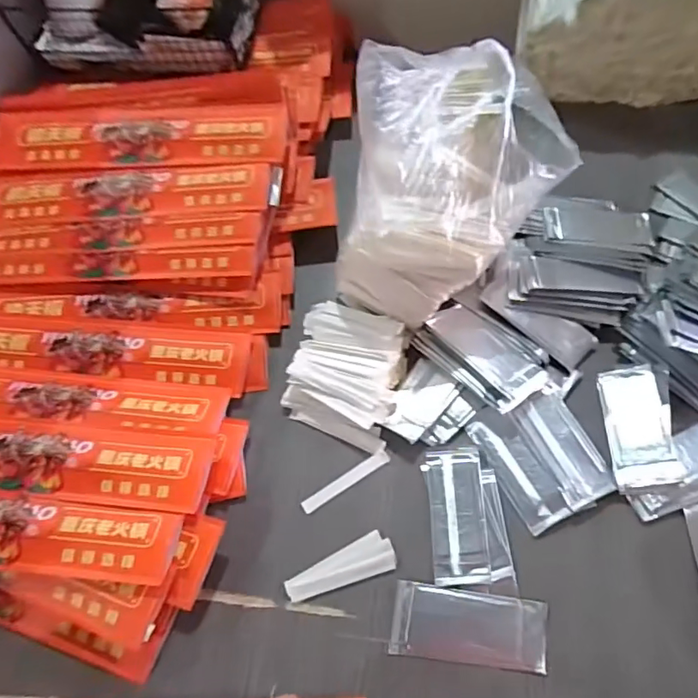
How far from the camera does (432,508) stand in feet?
1.502

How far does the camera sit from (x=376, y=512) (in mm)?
466

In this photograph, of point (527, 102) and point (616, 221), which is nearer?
point (527, 102)

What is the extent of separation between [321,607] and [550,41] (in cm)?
68.2

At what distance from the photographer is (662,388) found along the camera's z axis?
476 mm

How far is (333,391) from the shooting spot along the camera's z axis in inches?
19.86

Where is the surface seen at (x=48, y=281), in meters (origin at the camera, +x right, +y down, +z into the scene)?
(-0.317, -0.067, 0.614)

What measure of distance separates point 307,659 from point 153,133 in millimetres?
559

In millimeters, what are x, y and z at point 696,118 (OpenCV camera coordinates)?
(472, -309, 703)

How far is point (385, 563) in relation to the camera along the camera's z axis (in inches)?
17.33

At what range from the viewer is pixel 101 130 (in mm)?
644

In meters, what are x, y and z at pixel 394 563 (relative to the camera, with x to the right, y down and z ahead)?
(0.041, 0.187, 0.439)

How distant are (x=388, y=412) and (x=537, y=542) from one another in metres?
0.179

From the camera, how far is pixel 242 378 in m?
0.549

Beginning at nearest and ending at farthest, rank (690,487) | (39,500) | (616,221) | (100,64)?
(690,487), (39,500), (616,221), (100,64)

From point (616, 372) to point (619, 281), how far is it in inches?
3.89

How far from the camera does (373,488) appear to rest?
478mm

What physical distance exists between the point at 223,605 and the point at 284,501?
10.0 centimetres

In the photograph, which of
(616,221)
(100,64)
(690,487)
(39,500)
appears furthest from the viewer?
(100,64)

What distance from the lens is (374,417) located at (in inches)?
19.32

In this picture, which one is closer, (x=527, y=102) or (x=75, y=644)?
(x=75, y=644)

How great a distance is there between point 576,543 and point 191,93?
627 millimetres
